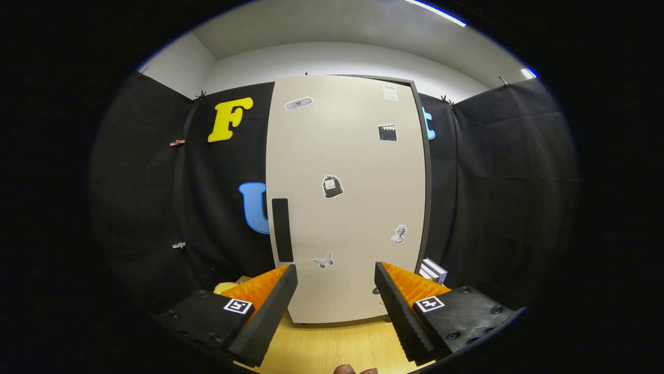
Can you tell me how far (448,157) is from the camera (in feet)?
2.676

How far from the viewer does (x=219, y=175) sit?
26.80 inches

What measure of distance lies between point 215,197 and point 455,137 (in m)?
1.407

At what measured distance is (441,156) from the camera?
2.685 ft

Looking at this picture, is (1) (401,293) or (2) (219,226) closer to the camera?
(1) (401,293)

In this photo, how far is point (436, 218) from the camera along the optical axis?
0.833m

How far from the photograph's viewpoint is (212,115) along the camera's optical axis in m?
0.664

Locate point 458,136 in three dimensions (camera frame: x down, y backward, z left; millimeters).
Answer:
(-371, -783, -756)

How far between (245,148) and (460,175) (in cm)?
120.1

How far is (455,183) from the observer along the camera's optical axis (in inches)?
32.10

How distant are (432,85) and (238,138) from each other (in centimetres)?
131.3

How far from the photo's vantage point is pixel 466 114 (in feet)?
2.206

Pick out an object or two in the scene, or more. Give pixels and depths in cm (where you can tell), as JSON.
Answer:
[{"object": "dark vertical handle", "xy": [282, 229]}, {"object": "striped white box", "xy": [433, 270], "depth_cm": 47.0}, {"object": "tall beige shoe cabinet", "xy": [345, 208]}]

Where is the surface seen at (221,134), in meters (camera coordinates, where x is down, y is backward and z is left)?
(-0.330, -0.678, 0.609)

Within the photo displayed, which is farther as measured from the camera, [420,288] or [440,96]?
[440,96]

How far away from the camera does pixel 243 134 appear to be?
2.289 ft

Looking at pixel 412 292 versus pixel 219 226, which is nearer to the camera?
pixel 412 292

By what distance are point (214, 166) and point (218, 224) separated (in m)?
0.336
